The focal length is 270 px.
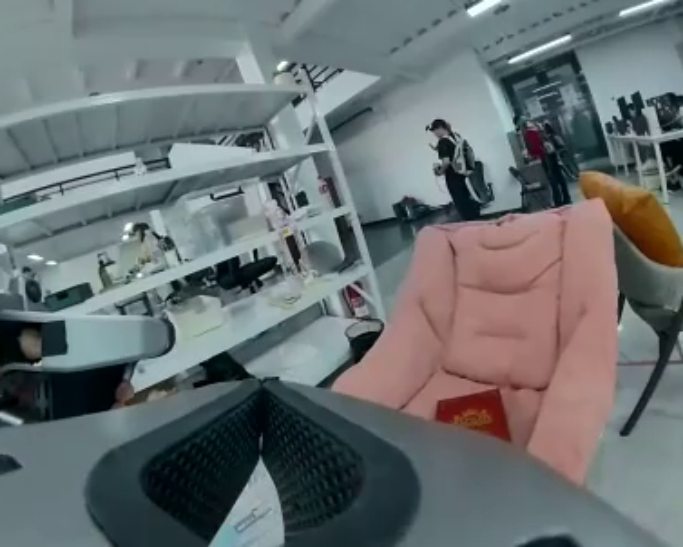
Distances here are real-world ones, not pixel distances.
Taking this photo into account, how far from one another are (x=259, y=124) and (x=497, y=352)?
2.09m

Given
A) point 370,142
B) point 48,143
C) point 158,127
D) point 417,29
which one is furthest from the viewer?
point 370,142

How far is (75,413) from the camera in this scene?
4.37 inches

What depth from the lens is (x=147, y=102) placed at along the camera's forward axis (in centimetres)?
91.8

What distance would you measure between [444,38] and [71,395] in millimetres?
4523

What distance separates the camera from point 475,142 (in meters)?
4.27

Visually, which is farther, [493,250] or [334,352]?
[334,352]

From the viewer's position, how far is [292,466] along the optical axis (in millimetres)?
89

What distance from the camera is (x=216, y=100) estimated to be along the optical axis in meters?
1.22

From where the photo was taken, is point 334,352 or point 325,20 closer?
point 334,352

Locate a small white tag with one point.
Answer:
[238, 537]

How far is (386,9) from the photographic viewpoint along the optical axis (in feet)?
7.58

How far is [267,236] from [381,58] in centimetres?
362.8

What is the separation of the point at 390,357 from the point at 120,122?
62.81 inches

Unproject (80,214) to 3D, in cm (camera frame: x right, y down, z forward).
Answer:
(-125.1, -27.0, 92.0)

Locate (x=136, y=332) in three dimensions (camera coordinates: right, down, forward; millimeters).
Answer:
(-110, 36, 122)

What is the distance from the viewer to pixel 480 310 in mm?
895

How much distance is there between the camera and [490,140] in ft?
13.59
